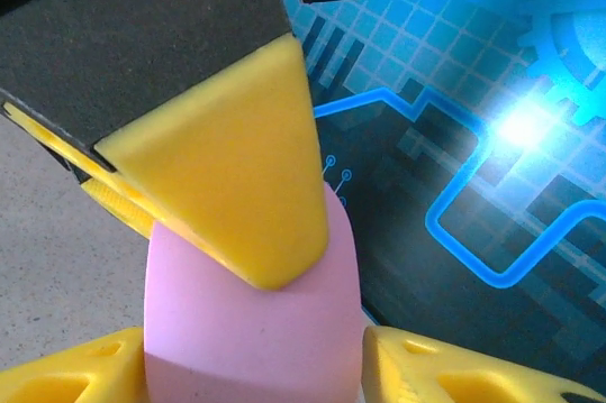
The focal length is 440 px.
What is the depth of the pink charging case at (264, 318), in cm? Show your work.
Real span: about 4.1 cm
Opposite edges: (145, 318), (364, 318)
Apparent span = 364 - 145 = 219 px
Distance = focal length * real span / apparent span = 440 * 4.1 / 219 = 8.2 cm
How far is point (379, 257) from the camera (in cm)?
63.7
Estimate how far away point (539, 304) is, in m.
0.493
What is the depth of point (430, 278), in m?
0.585
